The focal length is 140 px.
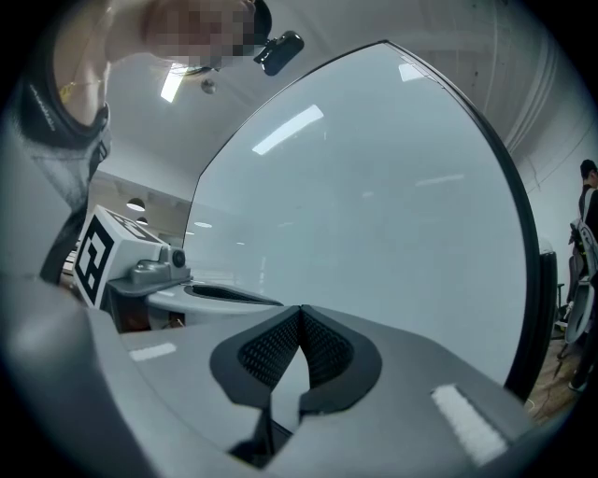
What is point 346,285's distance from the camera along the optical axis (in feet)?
0.466

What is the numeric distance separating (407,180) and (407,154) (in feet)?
0.107

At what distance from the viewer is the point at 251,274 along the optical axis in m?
0.241

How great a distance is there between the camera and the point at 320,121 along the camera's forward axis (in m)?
0.199

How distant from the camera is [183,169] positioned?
72.26 inches

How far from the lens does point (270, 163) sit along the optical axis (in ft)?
0.859

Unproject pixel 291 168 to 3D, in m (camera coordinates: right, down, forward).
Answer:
(-0.015, -0.120, 0.222)

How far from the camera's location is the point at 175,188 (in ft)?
5.830

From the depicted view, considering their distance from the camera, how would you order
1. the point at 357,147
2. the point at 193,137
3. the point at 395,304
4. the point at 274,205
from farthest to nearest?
1. the point at 193,137
2. the point at 274,205
3. the point at 357,147
4. the point at 395,304

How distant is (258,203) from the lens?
0.861ft

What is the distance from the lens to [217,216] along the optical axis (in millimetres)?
386

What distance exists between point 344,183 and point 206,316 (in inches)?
7.44

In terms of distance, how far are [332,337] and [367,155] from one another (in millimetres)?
185

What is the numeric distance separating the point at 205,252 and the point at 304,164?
0.406 metres

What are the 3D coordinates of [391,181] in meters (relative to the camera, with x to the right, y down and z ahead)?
(0.095, -0.060, 0.125)

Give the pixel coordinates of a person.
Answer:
(588, 234)

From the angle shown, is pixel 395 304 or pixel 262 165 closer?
pixel 395 304

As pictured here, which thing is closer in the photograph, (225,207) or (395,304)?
(395,304)
